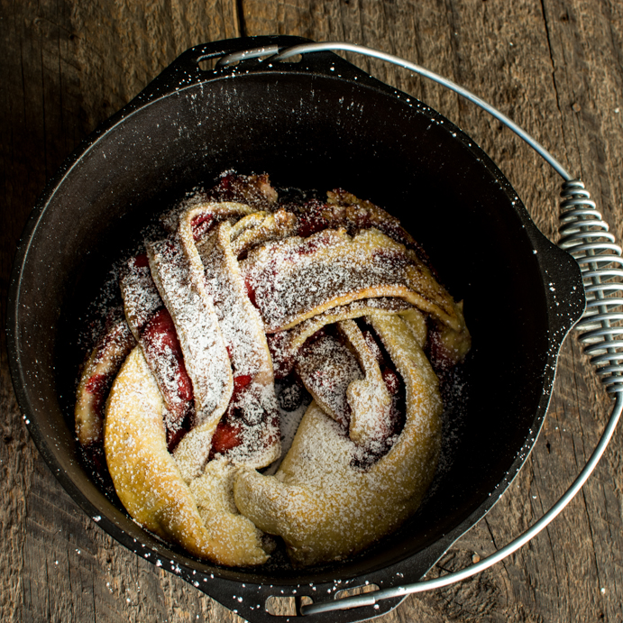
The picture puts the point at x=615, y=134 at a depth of 20 in.
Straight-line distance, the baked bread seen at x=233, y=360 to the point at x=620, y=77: 13 in.
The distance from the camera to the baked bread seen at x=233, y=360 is 16 in.
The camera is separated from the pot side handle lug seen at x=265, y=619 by 14 in.
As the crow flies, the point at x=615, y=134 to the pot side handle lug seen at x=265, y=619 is 15 in.
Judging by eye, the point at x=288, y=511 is 15 in from the camera.
